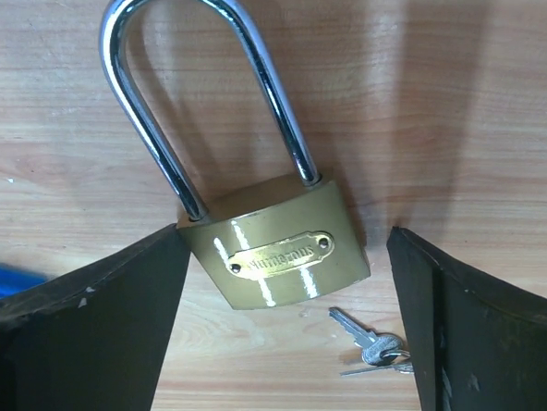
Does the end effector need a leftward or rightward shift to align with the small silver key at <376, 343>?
Right
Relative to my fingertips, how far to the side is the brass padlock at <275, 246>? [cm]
Left: 0.4 centimeters
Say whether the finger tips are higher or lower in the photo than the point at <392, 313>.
Higher
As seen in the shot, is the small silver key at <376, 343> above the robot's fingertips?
No
